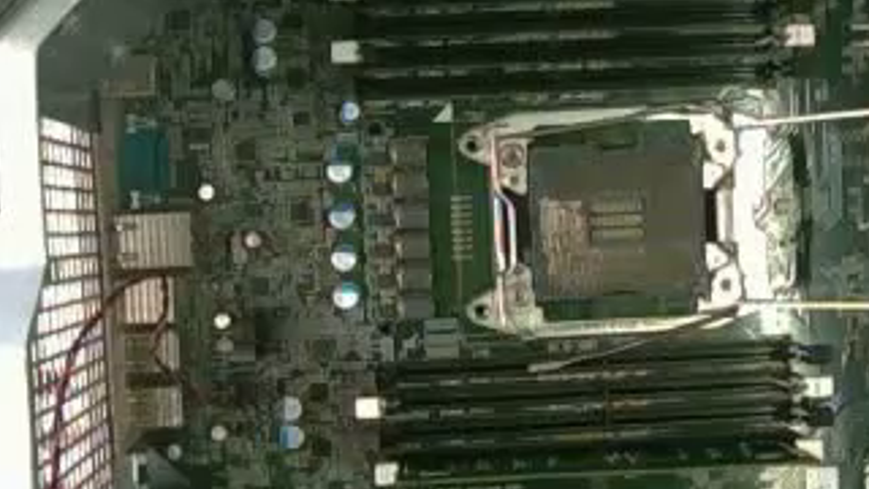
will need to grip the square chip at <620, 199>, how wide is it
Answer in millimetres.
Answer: It measures about 58 millimetres.
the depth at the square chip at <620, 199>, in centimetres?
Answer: About 35.8 centimetres.
